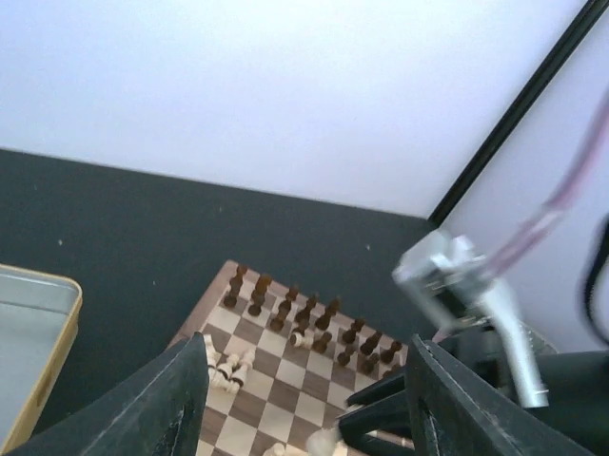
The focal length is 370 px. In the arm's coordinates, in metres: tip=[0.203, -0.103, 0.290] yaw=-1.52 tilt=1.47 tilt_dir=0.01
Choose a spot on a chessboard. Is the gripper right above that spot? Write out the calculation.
Chessboard: pixel (297, 389)
Going straight down, the gripper lands: below the image
Offset right in the image ≈ 0.097 m
Offset up in the image ≈ 0.183 m
Image right, in the arm's axes = (cos(yaw), sin(yaw)) = (cos(-1.52), sin(-1.52)) = (0.051, -0.999)
Image up, in the arm's axes = (-sin(yaw), cos(yaw)) = (0.999, 0.051)
Move = offset right · image right + offset up · image up = 0.097 · (0.051, -0.999) + 0.183 · (0.999, 0.051) = (0.188, -0.088) m
Goal = tip + move = (0.203, -0.103) + (0.188, -0.088) = (0.391, -0.191) m
Distance to move = √(0.188² + (-0.088)²) = 0.208 m
Lined up (within 0.02 m)? 0.208 ≥ 0.02, so no
